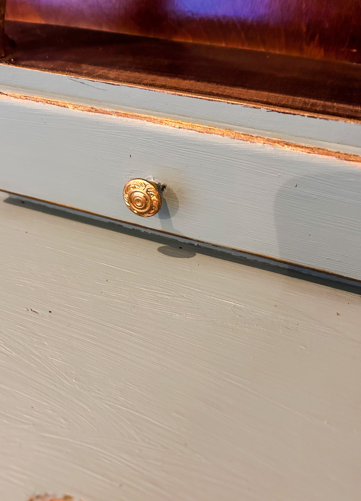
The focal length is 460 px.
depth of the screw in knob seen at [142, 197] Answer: Approximately 26.8 cm
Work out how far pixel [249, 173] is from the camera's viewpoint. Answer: Approximately 25.3 cm
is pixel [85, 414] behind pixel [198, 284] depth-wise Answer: No
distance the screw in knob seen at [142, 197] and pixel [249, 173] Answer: Approximately 6.3 cm
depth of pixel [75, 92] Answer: Approximately 26.8 cm
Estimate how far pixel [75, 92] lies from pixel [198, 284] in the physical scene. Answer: Approximately 13.5 cm
